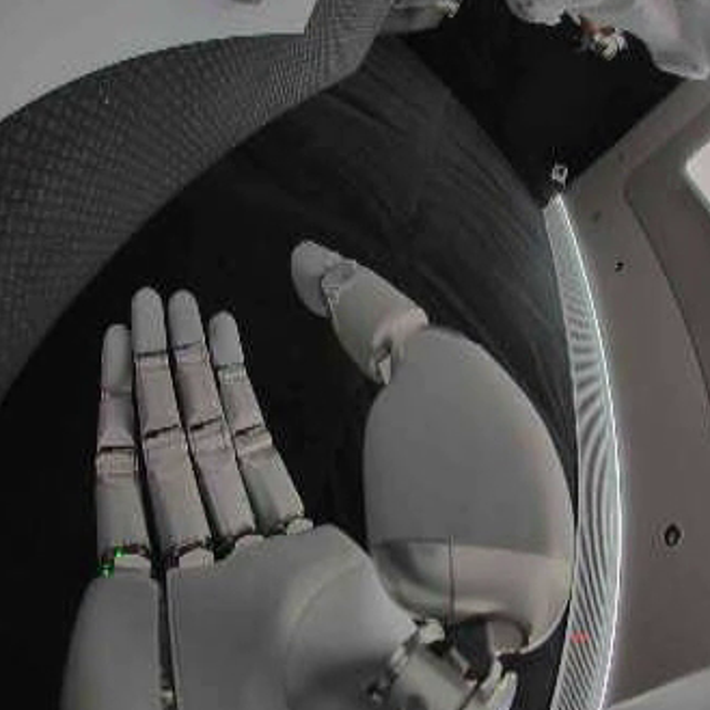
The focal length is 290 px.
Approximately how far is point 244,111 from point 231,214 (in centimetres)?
10.5

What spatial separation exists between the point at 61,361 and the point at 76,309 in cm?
3.9

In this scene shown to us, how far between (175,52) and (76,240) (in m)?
0.132

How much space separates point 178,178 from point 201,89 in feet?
0.278

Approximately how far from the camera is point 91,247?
0.167 metres

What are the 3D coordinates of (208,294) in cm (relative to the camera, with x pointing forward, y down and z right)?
(27.3, -5.1, -15.0)

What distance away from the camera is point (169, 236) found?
0.249 meters

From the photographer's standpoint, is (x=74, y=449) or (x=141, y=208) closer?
(x=74, y=449)

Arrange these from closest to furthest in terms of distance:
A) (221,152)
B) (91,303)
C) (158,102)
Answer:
(158,102), (91,303), (221,152)

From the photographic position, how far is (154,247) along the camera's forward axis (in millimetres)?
236

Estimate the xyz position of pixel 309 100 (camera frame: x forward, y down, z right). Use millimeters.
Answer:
(449, -371, -71)

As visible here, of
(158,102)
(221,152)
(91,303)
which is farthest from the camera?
(221,152)

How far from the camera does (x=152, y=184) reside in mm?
206

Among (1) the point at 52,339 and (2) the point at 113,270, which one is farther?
(2) the point at 113,270

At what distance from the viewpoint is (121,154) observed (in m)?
0.147

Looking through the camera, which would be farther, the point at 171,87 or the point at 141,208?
the point at 141,208

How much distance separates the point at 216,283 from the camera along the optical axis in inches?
11.21

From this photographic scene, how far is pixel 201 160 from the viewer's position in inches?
10.56

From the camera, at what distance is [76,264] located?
0.515 feet

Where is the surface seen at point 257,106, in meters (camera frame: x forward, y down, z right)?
(0.305, -0.255, -0.115)

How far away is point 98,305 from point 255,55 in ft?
0.815

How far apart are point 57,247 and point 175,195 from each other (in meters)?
0.153

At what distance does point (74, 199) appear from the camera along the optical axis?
124 millimetres
